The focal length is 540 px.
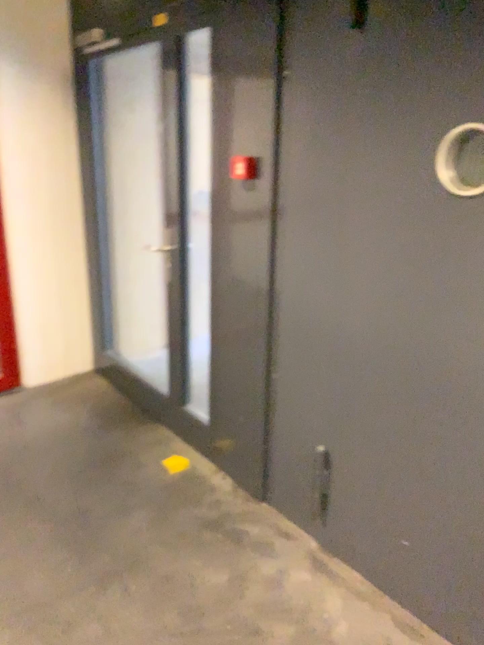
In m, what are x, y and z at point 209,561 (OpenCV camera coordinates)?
(-0.12, 0.97, 2.14)

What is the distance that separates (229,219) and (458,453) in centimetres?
135

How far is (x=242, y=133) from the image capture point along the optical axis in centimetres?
225

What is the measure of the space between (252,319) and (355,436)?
68 centimetres

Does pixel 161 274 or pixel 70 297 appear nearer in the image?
pixel 70 297

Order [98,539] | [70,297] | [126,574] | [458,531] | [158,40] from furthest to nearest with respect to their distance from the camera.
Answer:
[70,297], [158,40], [98,539], [126,574], [458,531]

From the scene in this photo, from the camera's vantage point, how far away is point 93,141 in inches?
135

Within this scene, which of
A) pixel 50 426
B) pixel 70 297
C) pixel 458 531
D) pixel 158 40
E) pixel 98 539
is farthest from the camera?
pixel 70 297

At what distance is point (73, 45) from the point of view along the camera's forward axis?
10.9 ft

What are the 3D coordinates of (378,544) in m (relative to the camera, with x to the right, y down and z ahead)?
(0.51, 0.85, 2.02)

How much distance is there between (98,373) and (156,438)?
38.9 inches

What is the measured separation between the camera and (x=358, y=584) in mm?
2049

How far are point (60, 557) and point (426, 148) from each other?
1.98m

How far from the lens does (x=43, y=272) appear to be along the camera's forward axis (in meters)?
3.52

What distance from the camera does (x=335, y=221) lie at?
6.38 ft

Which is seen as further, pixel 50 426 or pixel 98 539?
pixel 50 426

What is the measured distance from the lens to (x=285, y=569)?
6.91 ft

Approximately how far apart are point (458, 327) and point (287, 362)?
0.83m

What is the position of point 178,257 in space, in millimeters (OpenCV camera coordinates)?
(-326, -307, 2855)

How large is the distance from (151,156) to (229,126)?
1.62 m

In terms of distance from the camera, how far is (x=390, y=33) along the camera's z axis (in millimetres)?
1635

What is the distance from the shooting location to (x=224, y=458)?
277 centimetres

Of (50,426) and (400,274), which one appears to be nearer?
(400,274)
